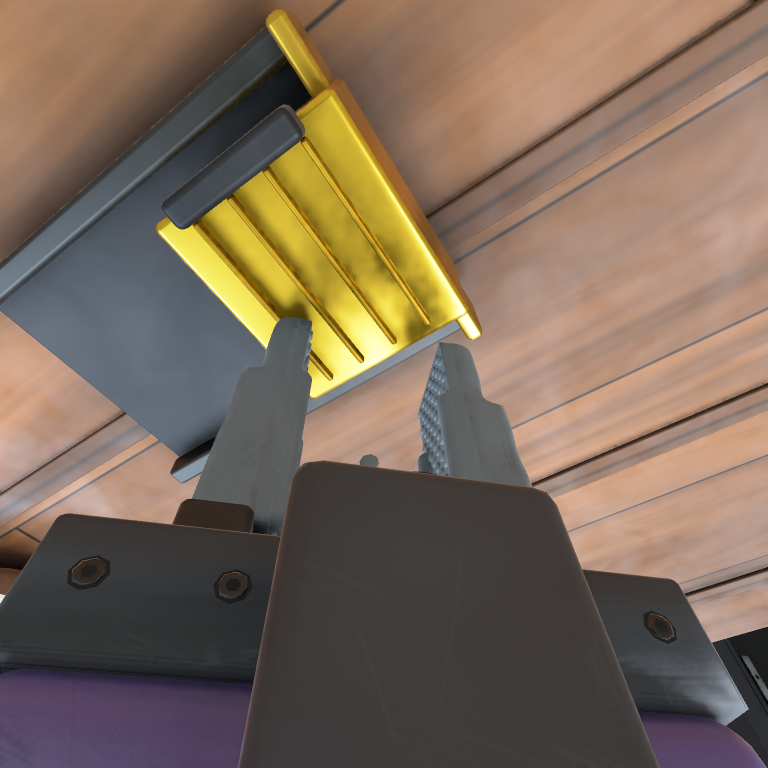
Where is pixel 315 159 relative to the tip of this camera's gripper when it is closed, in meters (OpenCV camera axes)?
(-0.012, -0.049, -0.038)

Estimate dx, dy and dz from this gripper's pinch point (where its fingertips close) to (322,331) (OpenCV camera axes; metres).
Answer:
(-0.014, -0.011, -0.008)

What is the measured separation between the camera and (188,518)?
8.1 centimetres

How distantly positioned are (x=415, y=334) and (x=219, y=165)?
0.070 m

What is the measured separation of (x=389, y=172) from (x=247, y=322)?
0.059 m

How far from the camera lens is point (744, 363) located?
0.222 metres

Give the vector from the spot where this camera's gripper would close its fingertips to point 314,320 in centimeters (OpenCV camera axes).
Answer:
(-1.6, -1.4, -1.0)

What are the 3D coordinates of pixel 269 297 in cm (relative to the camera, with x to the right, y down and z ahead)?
(-3.3, -2.5, 14.4)

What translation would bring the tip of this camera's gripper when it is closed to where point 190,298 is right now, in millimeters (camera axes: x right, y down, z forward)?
(-68, -27, 29)

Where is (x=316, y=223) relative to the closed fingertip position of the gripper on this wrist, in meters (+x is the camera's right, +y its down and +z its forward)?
(-0.013, -0.038, -0.027)

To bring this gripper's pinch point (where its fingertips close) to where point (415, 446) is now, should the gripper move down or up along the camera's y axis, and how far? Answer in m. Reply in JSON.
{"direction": "down", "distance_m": 0.036}

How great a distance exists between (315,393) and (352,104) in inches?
3.36

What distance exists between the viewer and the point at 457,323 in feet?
0.596

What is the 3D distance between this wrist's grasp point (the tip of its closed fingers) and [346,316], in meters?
0.020

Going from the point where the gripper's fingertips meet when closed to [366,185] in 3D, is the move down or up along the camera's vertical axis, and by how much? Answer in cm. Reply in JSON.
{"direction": "up", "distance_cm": 4.6}

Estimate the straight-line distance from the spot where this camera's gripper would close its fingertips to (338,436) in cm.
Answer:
9.3

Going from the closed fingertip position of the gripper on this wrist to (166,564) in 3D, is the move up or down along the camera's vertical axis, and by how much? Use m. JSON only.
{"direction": "down", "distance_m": 0.029}

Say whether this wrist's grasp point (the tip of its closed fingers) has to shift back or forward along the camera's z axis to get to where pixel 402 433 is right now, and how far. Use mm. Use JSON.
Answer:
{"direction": "forward", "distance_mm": 85}

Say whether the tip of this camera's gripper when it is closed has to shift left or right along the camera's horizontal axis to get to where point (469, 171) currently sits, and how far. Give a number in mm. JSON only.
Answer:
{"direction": "right", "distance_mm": 35}

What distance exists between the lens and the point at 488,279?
19.8cm
